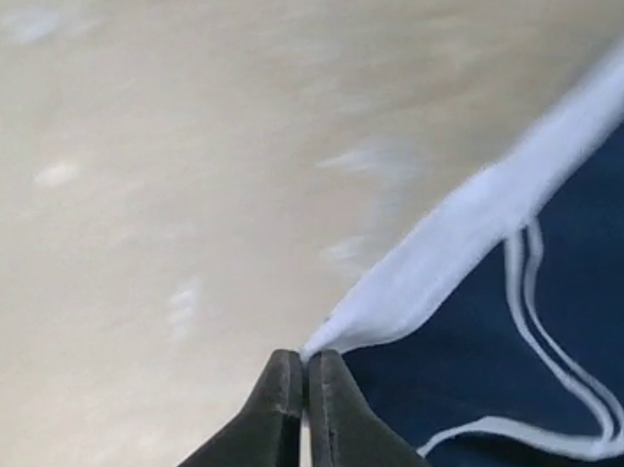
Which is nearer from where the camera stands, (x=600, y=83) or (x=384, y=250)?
(x=600, y=83)

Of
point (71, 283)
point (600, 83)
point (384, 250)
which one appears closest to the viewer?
point (600, 83)

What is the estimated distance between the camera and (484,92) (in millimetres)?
288

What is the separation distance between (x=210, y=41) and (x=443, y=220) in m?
0.116

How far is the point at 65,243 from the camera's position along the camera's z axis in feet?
1.086

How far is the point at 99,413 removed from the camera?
0.338m

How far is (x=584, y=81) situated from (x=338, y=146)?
93 millimetres

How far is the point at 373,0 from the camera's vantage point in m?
0.292

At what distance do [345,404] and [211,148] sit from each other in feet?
0.709

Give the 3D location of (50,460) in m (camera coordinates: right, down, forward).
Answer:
(-0.121, 0.105, 0.347)

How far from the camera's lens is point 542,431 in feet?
0.942

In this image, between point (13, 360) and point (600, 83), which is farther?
point (13, 360)

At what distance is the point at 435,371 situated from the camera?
297mm

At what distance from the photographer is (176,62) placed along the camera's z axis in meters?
0.311

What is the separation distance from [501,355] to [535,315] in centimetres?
2.0

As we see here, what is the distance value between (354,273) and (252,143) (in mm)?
66

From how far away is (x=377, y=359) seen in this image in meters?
0.304

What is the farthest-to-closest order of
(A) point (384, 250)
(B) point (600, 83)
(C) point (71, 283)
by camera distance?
(C) point (71, 283), (A) point (384, 250), (B) point (600, 83)

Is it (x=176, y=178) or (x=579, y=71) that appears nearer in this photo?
(x=579, y=71)

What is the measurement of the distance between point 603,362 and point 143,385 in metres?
0.191

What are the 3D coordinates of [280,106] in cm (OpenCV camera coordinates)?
(-1.2, -5.0, 30.5)

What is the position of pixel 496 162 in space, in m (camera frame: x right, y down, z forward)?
(0.069, -0.026, 0.289)

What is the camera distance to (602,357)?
280mm
